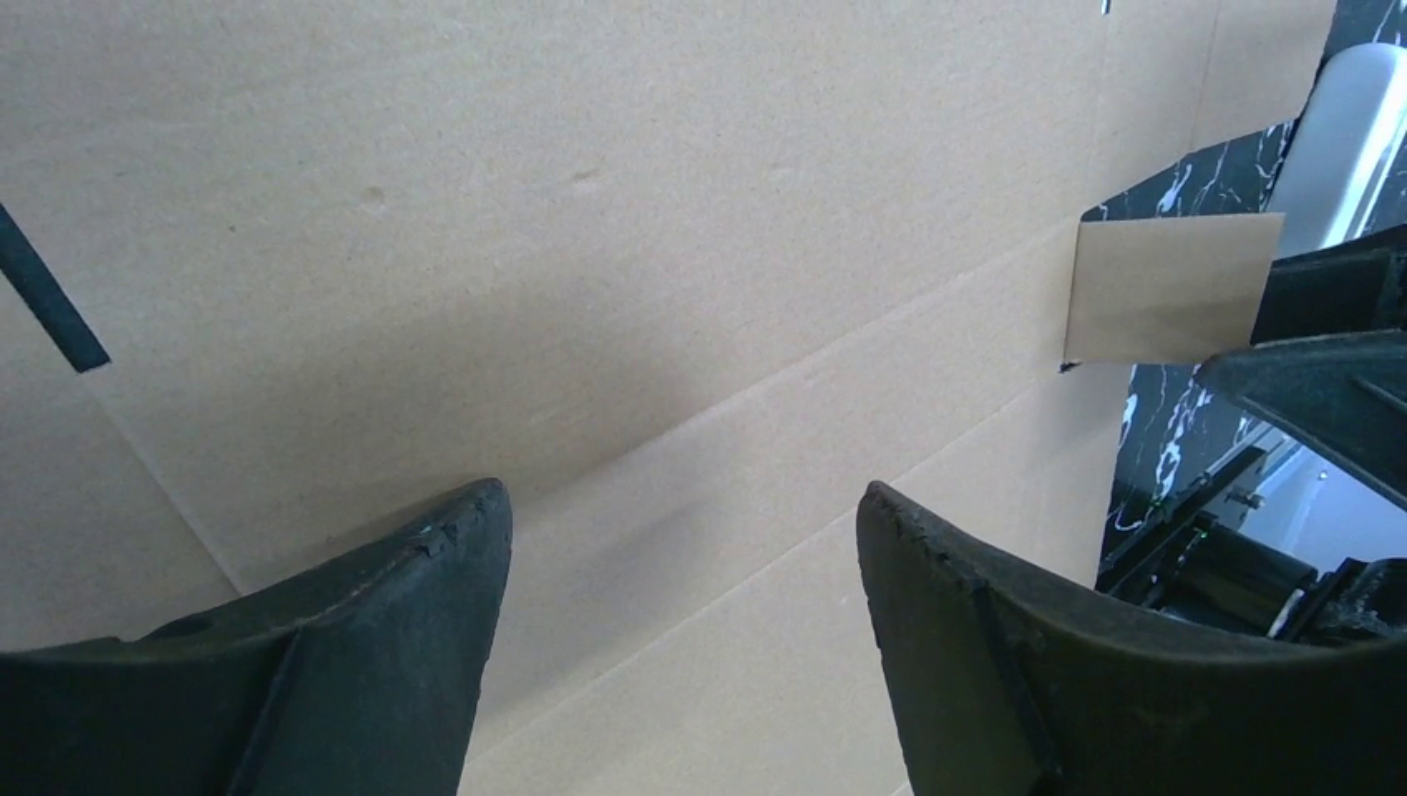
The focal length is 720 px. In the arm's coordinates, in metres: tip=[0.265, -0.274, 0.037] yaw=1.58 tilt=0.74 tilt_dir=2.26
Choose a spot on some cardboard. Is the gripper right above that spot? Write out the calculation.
Cardboard: pixel (632, 257)
Going straight down, the gripper lands at: (629, 452)
Offset right in the picture ≈ 0.002 m
Offset up in the picture ≈ 0.045 m
Picture right, in the arm's axes = (cos(yaw), sin(yaw)) = (cos(1.58), sin(1.58)) = (-0.009, 1.000)
Picture up, in the arm's axes = (-sin(yaw), cos(yaw)) = (-1.000, -0.009)
Move = offset right × picture right + offset up × picture up = 0.002 × (-0.009, 1.000) + 0.045 × (-1.000, -0.009) = (-0.045, 0.002) m
New position = tip + move = (0.265, -0.274) + (-0.045, 0.002) = (0.220, -0.272) m
Distance to move = √((-0.045)² + 0.002²) = 0.045 m
Lined up (within 0.02 m)? 0.045 ≥ 0.02, so no
